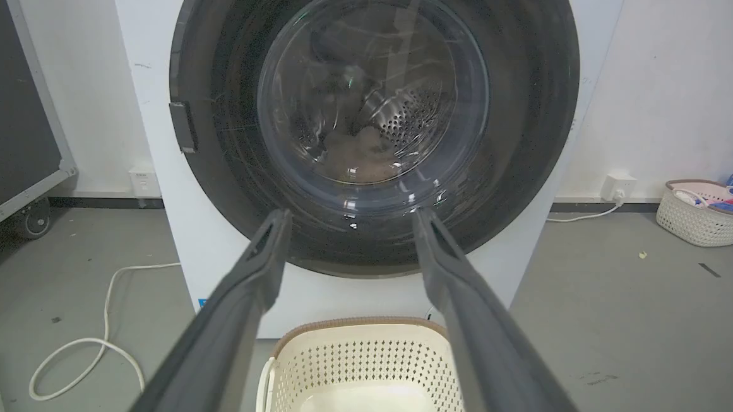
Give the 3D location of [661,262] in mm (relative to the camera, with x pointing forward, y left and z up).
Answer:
(940, -908, -173)

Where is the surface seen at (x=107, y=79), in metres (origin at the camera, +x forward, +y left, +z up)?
(0.834, 0.754, 0.367)

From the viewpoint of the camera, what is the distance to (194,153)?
380 millimetres

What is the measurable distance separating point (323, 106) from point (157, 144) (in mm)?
229

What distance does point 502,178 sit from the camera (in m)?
0.412

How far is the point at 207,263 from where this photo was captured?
0.504m

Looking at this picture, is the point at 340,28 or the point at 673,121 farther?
the point at 673,121

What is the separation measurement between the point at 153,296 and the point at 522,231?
0.818 meters

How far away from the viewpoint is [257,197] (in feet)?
1.387

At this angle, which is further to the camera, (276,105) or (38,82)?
(38,82)

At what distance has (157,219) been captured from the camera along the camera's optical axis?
99.9cm

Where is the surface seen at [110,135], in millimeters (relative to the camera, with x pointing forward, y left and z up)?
(916, 806, 221)

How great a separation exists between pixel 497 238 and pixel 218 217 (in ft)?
1.476

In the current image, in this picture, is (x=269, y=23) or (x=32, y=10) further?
(x=32, y=10)

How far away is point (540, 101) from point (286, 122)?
1.070 ft

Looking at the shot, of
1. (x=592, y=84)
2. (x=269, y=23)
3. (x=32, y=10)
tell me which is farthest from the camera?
(x=32, y=10)

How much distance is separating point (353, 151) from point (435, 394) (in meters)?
0.437

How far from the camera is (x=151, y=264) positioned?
81.3 cm

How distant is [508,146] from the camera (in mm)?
397

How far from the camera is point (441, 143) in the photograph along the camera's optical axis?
1.519 ft

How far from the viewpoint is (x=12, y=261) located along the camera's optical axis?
2.578ft

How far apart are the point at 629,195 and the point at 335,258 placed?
1.266 m

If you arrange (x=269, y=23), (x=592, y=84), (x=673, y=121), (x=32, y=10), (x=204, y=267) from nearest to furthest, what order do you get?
(x=269, y=23) → (x=592, y=84) → (x=204, y=267) → (x=32, y=10) → (x=673, y=121)
